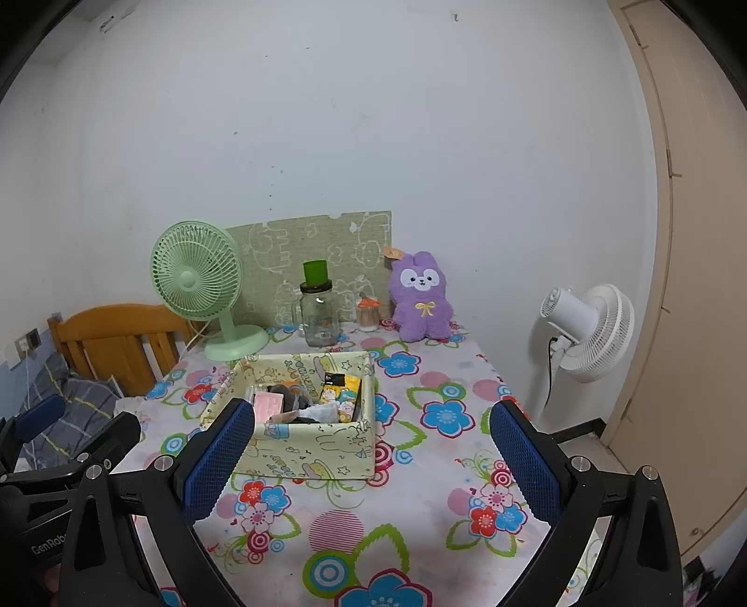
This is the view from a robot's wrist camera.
<question>Estimate the purple plush bunny's real width, not how big it looks in the image.</question>
<answer>4.7 inches</answer>
<question>What's the camera depth reading for the white floor fan?</question>
<answer>23.2 inches</answer>
<question>Figure out whether the pale yellow cartoon-print fabric basket or the purple plush bunny is nearer the camera.</question>
<answer>the pale yellow cartoon-print fabric basket</answer>
